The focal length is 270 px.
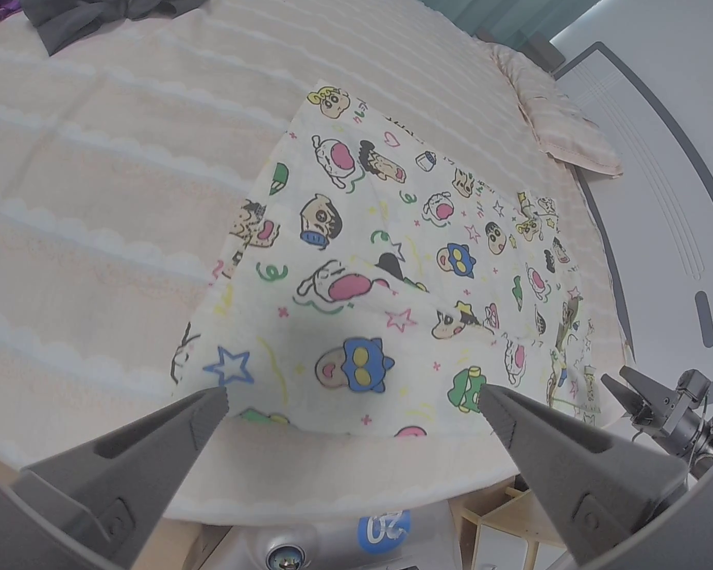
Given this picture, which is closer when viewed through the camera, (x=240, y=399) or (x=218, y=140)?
(x=240, y=399)

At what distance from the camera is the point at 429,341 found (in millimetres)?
218

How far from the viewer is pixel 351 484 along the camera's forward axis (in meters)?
0.170

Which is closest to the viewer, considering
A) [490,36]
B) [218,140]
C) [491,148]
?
[218,140]

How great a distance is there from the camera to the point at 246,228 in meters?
0.183

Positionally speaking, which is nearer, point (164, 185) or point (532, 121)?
point (164, 185)

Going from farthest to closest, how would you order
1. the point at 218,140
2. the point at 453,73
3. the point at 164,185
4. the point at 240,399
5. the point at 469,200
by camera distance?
the point at 453,73, the point at 469,200, the point at 218,140, the point at 164,185, the point at 240,399

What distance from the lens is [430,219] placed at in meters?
0.282

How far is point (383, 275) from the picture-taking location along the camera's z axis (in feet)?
0.626

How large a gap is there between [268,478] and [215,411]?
0.095 m

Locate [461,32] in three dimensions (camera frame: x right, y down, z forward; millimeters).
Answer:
(440, -1018, 762)

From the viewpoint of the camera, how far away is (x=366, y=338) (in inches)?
7.51

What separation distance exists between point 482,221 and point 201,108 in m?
0.349

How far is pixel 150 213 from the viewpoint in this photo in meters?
0.151

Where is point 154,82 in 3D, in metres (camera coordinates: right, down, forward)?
(-0.187, -0.182, 0.165)

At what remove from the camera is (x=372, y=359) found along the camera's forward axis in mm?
190

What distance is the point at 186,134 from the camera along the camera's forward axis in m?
0.174

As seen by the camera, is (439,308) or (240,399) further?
(439,308)

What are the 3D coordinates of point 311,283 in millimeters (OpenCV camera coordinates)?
(-31, -1, 182)

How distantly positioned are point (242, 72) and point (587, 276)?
2.460 feet

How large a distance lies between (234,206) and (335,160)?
0.345 ft

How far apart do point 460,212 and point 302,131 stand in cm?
20.9

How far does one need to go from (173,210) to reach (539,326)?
439mm
